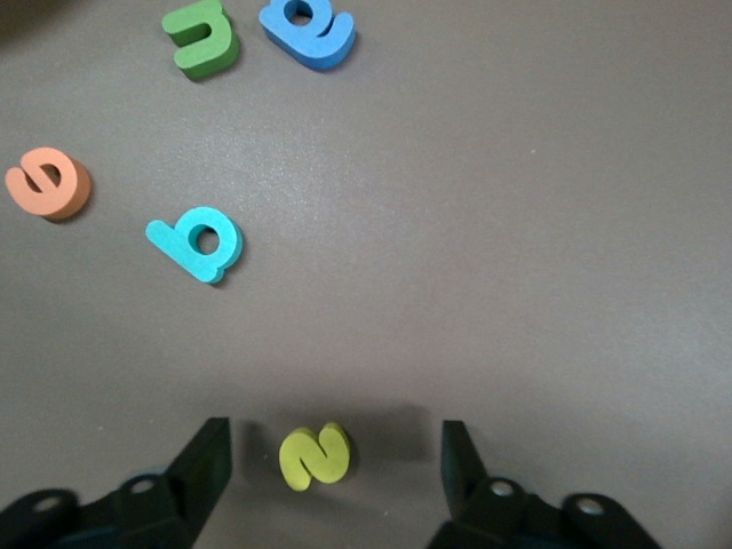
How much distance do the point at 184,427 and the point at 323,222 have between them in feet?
0.305

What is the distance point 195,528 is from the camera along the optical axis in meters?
0.122

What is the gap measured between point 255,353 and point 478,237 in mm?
95

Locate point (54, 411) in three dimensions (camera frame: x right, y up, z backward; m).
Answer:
(-0.119, -0.051, -0.166)

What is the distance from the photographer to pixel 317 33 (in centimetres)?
16.5

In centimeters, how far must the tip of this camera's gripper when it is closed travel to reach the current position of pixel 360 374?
2.4

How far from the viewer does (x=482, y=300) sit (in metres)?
0.166

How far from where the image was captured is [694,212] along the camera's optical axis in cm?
16.6

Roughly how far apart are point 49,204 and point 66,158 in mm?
18

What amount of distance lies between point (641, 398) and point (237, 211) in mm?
167

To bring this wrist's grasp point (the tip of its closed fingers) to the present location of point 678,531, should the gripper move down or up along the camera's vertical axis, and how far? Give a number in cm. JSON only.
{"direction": "down", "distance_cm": 3.3}

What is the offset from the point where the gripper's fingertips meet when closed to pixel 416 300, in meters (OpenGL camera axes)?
(0.029, 0.051, -0.002)

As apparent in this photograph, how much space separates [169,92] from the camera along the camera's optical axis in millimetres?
173

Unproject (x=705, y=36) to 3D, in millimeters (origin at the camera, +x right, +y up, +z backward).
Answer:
(130, 93, -170)

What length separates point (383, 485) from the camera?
0.532ft

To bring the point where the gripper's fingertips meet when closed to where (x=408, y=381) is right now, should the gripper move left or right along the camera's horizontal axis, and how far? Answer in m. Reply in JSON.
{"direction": "right", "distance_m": 0.026}

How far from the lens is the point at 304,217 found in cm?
16.9

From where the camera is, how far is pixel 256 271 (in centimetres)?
16.8

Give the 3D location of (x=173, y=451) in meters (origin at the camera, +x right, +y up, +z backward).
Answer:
(-0.073, -0.066, -0.165)

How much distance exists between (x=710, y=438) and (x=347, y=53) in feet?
0.652

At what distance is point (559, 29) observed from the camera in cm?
17.1
